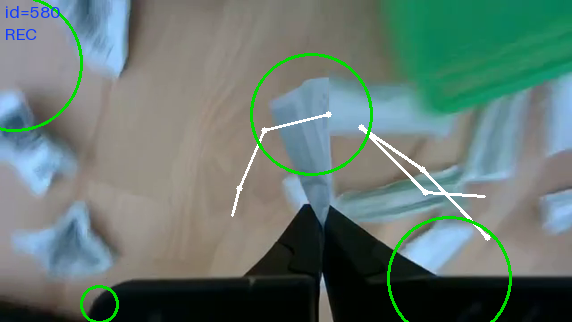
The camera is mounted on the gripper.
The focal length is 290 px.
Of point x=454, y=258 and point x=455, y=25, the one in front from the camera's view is point x=455, y=25.
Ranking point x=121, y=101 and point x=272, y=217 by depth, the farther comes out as point x=272, y=217.
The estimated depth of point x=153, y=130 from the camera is 169 millimeters.
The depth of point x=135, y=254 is 196 millimeters.
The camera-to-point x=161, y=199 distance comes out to 184 millimeters.
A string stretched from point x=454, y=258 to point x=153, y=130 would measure 226 millimeters.
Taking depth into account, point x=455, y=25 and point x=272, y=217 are 157 millimeters apart.
